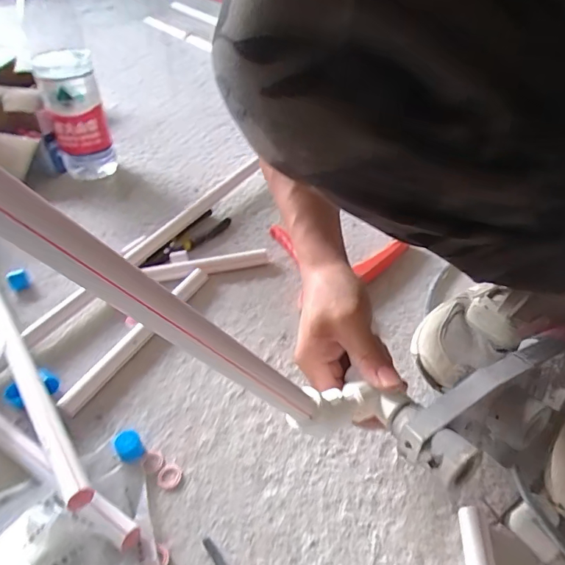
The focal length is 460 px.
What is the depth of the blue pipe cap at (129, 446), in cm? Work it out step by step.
Endpoints: (121, 430), (136, 462)
Real size ≈ 3.1 cm
Apparent size = √((136 − 121)² + (462 − 430)²) = 35 px
Depth = focal length × real size / apparent size = 460 × 3.1 / 35 = 40.7 cm
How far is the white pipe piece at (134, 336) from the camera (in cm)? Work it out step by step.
Endpoints: (203, 271), (62, 412)
Real size ≈ 22.6 cm
Apparent size = √((203 − 62)² + (412 − 271)²) = 199 px
Depth = focal length × real size / apparent size = 460 × 22.6 / 199 = 52.2 cm
